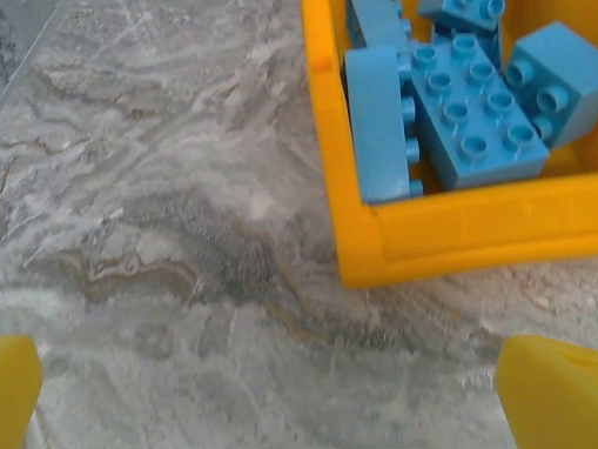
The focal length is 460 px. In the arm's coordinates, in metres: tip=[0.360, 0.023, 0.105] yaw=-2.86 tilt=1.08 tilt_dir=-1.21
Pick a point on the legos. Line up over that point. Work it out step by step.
Legos: at (454, 118)
Going straight down, the gripper lands at: (305, 430)
Error right in the picture ~ 0.064 m
Error up in the picture ~ 0.092 m
Picture right, in the arm's axes = (cos(yaw), sin(yaw)) = (cos(-2.86), sin(-2.86)) = (-0.961, -0.278)
Picture up, in the arm's axes = (-sin(yaw), cos(yaw)) = (0.278, -0.961)
Move = error right * picture right + error up * picture up = 0.064 * (-0.961, -0.278) + 0.092 * (0.278, -0.961) = (-0.036, -0.106) m
Target = tip + move = (0.360, 0.023) + (-0.036, -0.106) = (0.324, -0.083) m
Length of the move = sqrt((-0.036)**2 + (-0.106)**2) = 0.112 m
Already lined up (within 0.02 m)? 0.112 >= 0.02, so no
